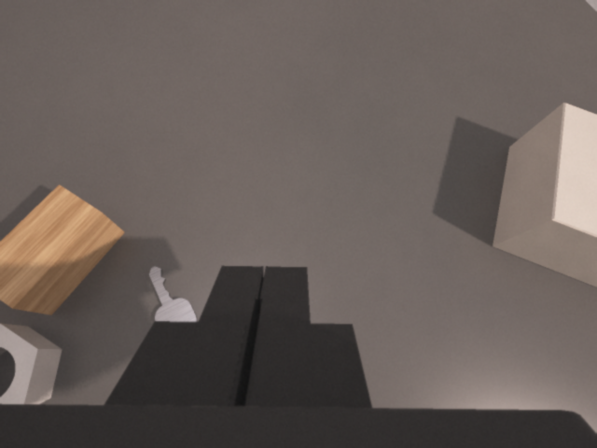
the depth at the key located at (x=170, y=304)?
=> 183 millimetres
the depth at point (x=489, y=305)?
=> 205 millimetres
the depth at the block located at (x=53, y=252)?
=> 160 millimetres
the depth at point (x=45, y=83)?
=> 227 millimetres
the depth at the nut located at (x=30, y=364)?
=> 152 millimetres
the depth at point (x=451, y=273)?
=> 210 millimetres
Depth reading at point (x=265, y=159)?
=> 224 millimetres
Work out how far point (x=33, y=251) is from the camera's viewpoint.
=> 160 millimetres
